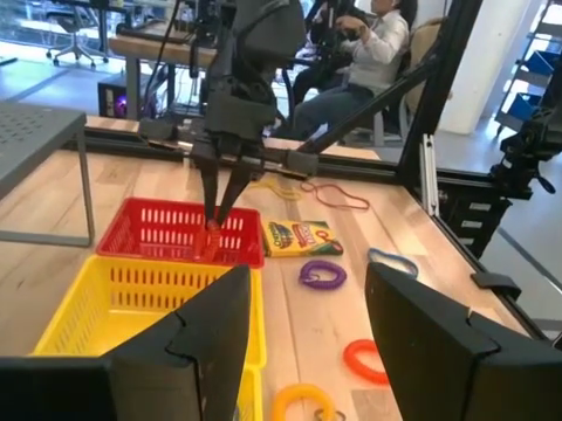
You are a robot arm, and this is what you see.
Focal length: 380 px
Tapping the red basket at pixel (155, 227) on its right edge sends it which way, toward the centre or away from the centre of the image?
away from the centre
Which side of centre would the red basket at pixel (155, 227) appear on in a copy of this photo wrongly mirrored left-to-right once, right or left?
right
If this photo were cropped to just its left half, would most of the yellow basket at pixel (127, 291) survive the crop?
yes
